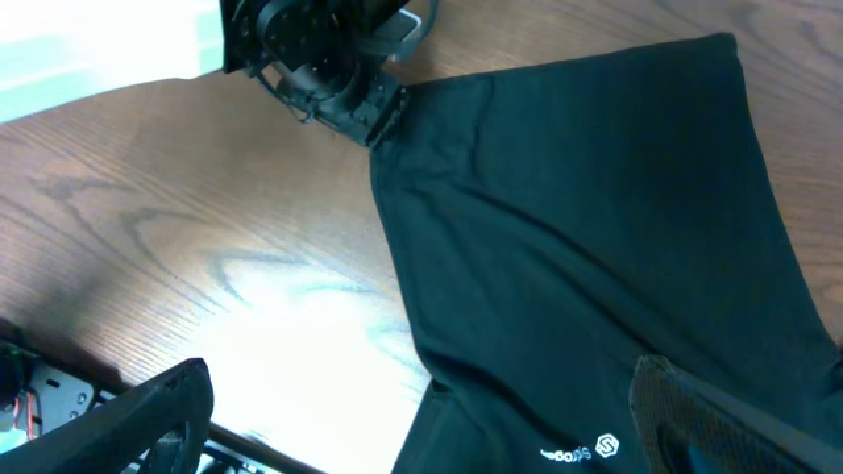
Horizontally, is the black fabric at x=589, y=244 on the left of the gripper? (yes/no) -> No
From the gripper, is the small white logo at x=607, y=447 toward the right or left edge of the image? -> Right
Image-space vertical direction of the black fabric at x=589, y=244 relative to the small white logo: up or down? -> Up
